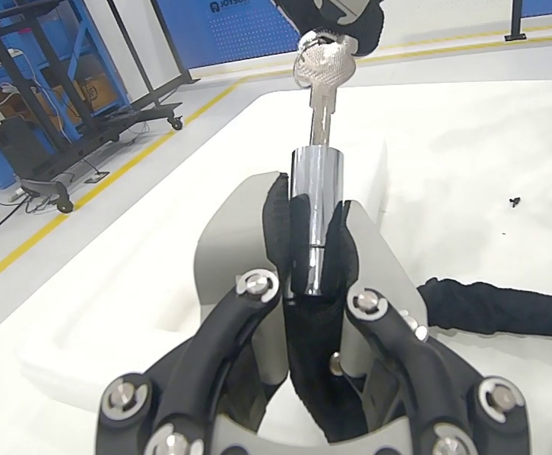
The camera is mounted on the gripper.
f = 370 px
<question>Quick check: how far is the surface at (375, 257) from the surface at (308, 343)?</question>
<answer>~3.3 cm</answer>
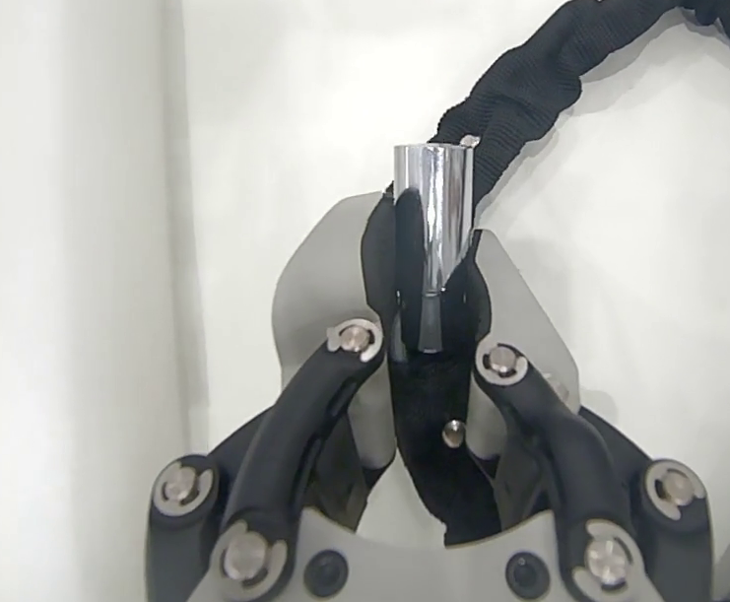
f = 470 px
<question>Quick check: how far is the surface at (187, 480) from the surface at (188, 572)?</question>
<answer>~1.3 cm</answer>
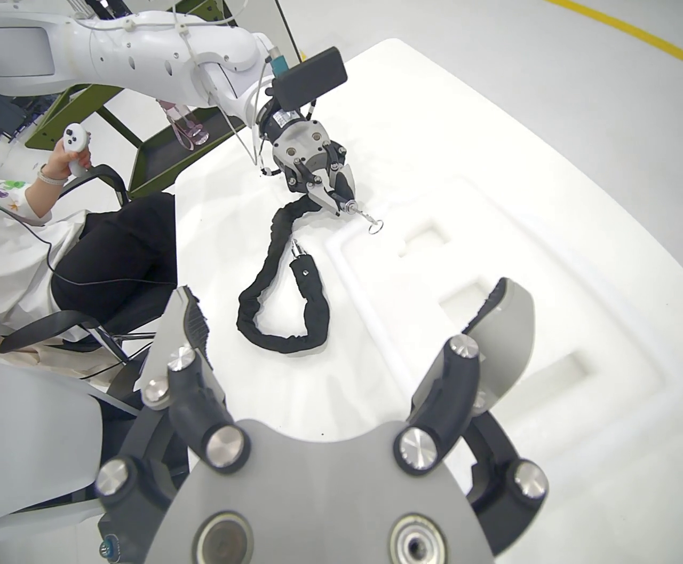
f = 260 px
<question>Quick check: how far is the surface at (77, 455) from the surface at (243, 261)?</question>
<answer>~38.6 cm</answer>
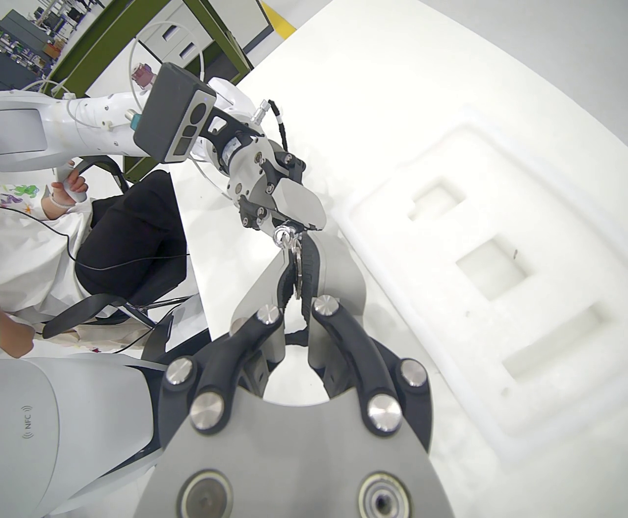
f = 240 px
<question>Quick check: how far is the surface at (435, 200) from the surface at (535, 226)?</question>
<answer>~9.7 cm</answer>
